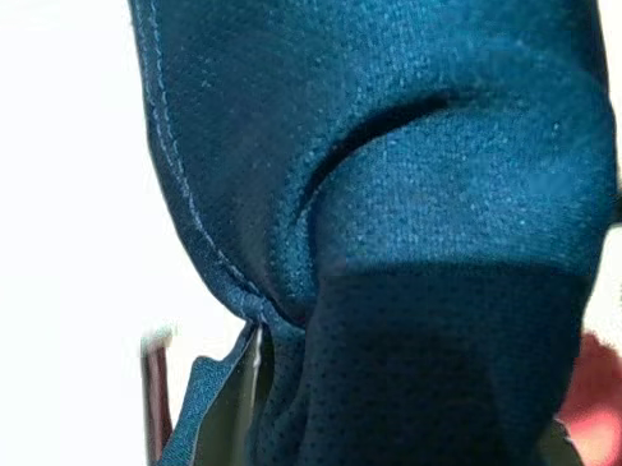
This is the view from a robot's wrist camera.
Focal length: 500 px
Depth reading at point (473, 344)? Use m. Round it. Reply in plain English.
Answer:
Roughly 0.06 metres.
How far is it from point (451, 253) over to point (454, 188)? Use m. Round it. Reply in plain English.
Answer:
Just about 0.01 metres.
Find the distance between point (439, 40) and the camera. Use m. Round it. Reply in plain English.
Answer:
Close to 0.07 metres.
Does point (477, 239) sit beyond the 0.11 metres mark from the camera? Write 1 for yes and 0 for no.
Answer:
0
Please verify whether the lens is less than 0.04 metres from point (448, 63). Write 1 for yes and 0 for no.
Answer:
0
Find the depth of point (454, 188). Use m. Round it. Reply in plain English.
Answer:
About 0.07 metres.
How far off is point (448, 63) from point (473, 344)? Use m. Round it. Reply in plain English.
Answer:
Straight line: 0.04 metres.
